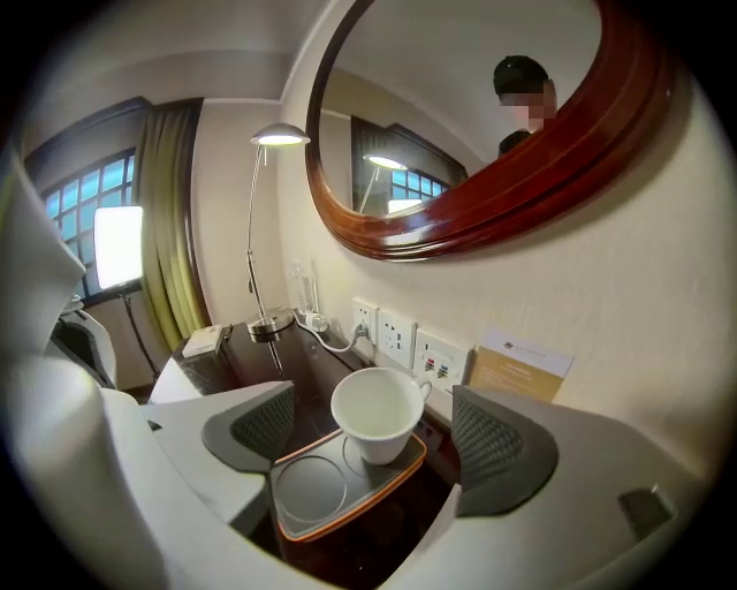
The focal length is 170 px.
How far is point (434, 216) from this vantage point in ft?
0.58

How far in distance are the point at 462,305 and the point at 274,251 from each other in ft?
4.20

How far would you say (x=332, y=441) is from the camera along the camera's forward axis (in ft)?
0.59

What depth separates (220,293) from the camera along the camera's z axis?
96.3 centimetres

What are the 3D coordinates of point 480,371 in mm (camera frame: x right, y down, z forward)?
(137, 92, 187)

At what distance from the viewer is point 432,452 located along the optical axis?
0.19 metres

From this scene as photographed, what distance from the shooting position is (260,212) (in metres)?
1.02

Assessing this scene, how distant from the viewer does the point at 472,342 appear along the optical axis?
19.2 centimetres

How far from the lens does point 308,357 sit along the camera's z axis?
0.42m

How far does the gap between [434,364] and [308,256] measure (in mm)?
607

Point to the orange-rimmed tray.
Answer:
(303, 523)

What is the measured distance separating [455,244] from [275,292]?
130.3 centimetres

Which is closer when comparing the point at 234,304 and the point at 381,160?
the point at 381,160

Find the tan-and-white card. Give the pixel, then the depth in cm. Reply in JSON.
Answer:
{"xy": [524, 358], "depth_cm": 14.2}

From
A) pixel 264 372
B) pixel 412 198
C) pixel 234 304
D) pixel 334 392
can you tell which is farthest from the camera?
pixel 234 304

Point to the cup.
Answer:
(375, 414)

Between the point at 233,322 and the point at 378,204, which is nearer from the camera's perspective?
the point at 378,204

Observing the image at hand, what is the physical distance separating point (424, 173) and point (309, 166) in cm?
45.3

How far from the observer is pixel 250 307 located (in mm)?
1106

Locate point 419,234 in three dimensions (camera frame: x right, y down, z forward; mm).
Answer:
(59, -77, 198)
